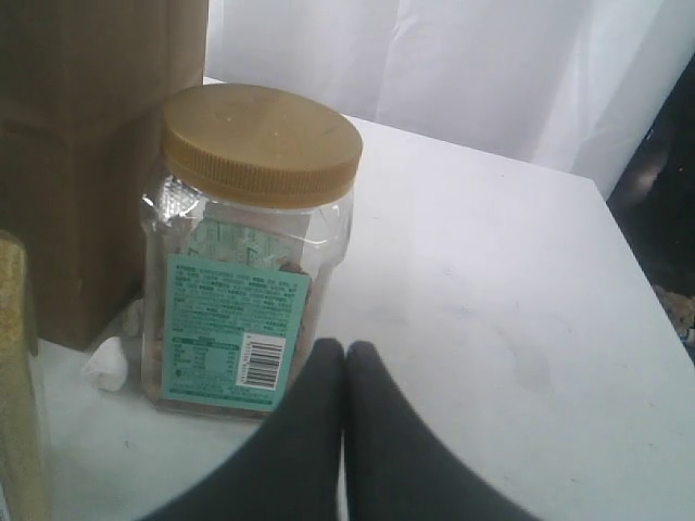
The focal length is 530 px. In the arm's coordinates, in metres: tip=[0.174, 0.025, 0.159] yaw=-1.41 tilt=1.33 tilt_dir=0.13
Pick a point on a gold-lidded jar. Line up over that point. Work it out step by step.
Gold-lidded jar: pixel (247, 200)
Spot straight below the gripper: below the image
Error right in the image ≈ -0.037 m
Error up in the image ≈ 0.110 m
Image right, in the arm's axes = (cos(yaw), sin(yaw)) = (cos(-1.41), sin(-1.41)) = (0.160, -0.987)
Image up, in the arm's axes = (-sin(yaw), cos(yaw)) = (0.987, 0.160)
Move = error right × image right + error up × image up = -0.037 × (0.160, -0.987) + 0.110 × (0.987, 0.160) = (0.103, 0.054) m
Goal = tip + move = (0.174, 0.025) + (0.103, 0.054) = (0.277, 0.079) m
Length of the move = √(0.103² + 0.054²) = 0.116 m
Lined up already (within 0.02 m)? 0.116 ≥ 0.02, so no
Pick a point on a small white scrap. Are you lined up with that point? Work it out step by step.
Small white scrap: pixel (104, 369)
Spot straight below the gripper: below the image
Error right in the image ≈ -0.107 m
Error up in the image ≈ 0.120 m
Image right, in the arm's axes = (cos(yaw), sin(yaw)) = (cos(-1.41), sin(-1.41)) = (0.160, -0.987)
Image up, in the arm's axes = (-sin(yaw), cos(yaw)) = (0.987, 0.160)
Move = error right × image right + error up × image up = -0.107 × (0.160, -0.987) + 0.120 × (0.987, 0.160) = (0.101, 0.125) m
Goal = tip + move = (0.174, 0.025) + (0.101, 0.125) = (0.275, 0.150) m
Length of the move = √(0.101² + 0.125²) = 0.161 m
Lined up (within 0.02 m)? 0.161 ≥ 0.02, so no
